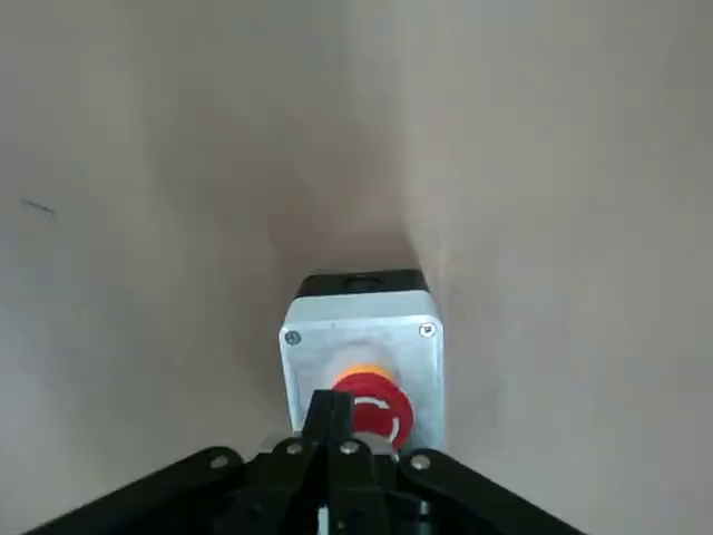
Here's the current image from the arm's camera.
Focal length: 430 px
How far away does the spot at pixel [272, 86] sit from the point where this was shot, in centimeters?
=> Roughly 21.6cm.
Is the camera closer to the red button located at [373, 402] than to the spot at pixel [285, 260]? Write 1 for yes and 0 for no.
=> 1
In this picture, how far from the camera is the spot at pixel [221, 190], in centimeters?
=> Roughly 23.3cm.
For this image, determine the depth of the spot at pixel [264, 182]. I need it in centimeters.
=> Roughly 23.1cm.
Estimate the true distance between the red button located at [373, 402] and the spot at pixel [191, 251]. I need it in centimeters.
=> Roughly 14.2cm.
